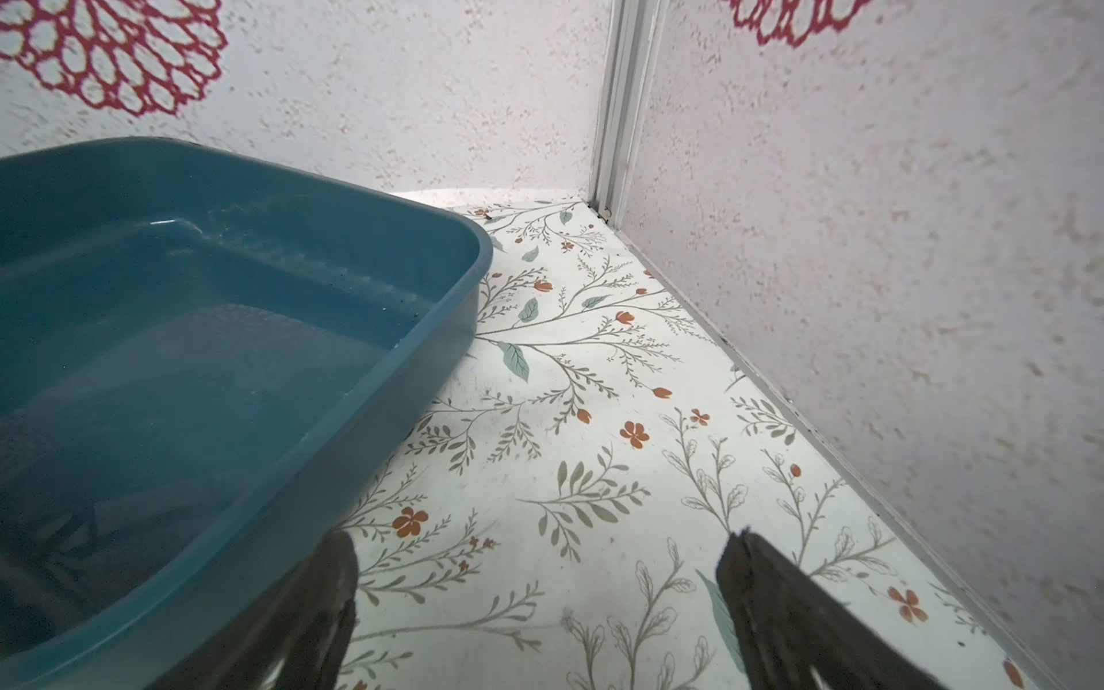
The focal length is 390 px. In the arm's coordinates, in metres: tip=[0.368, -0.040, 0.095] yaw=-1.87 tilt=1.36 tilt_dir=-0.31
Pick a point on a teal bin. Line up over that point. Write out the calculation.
Teal bin: at (239, 305)
Spot straight below the gripper: (536, 660)
Error right in the image ≈ -0.211 m
Error up in the image ≈ 0.184 m
Image right, in the arm's axes = (cos(yaw), sin(yaw)) = (cos(-1.87), sin(-1.87)) = (-0.295, -0.956)
Image up, in the arm's axes = (-sin(yaw), cos(yaw)) = (0.956, -0.295)
Move = error right × image right + error up × image up = -0.211 × (-0.295, -0.956) + 0.184 × (0.956, -0.295) = (0.238, 0.147) m
Target = tip + move = (0.368, -0.040) + (0.238, 0.147) = (0.606, 0.107) m
Length of the move = √(0.238² + 0.147²) = 0.280 m
Lined up to begin with (within 0.02 m)? 0.280 ≥ 0.02, so no
